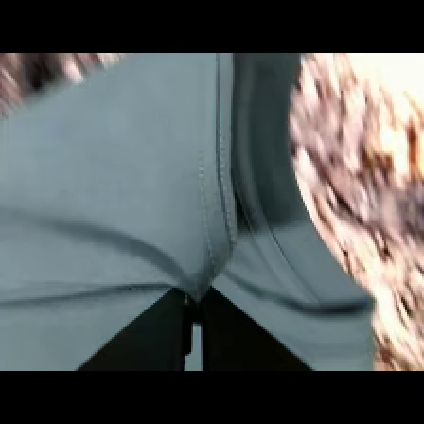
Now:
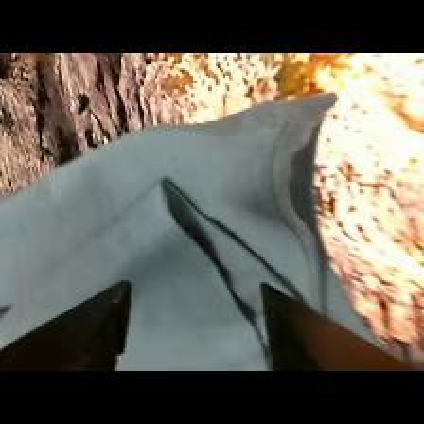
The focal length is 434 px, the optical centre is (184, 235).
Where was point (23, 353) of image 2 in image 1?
on the gripper
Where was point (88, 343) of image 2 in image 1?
on the gripper
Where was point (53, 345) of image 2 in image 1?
on the gripper
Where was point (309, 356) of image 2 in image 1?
on the gripper
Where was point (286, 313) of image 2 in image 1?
on the gripper
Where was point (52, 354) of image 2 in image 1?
on the gripper
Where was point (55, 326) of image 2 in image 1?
on the gripper
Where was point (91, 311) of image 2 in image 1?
on the gripper
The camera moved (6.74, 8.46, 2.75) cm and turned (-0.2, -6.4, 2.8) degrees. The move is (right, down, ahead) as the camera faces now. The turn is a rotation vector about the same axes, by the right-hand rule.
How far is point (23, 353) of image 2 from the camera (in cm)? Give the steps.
Match in image 1: it moves with the camera, so can't triangulate
Depth by eye ≈ 12.6 cm
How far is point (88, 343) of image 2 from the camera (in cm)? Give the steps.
Match in image 1: it moves with the camera, so can't triangulate
Depth by eye ≈ 12.6 cm
